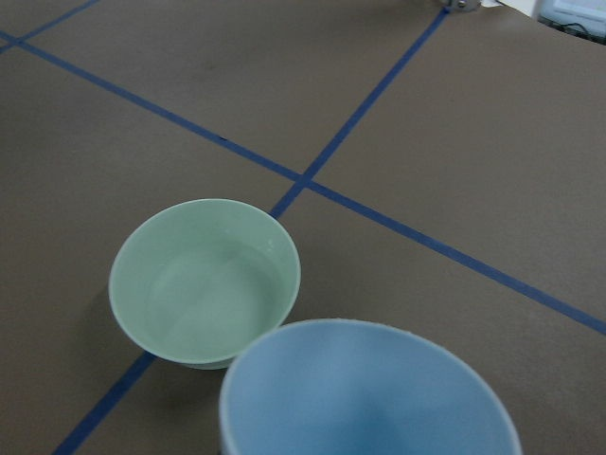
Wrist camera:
Give me the range from the camera to the point at (81, 107). The point at (81, 107) sits about 44.8 cm away.
The point at (257, 427) is how far from the camera? Maybe 15.8 cm.
Which of these two is further from the camera: the point at (490, 86), the point at (10, 287)? The point at (490, 86), it's more distant.
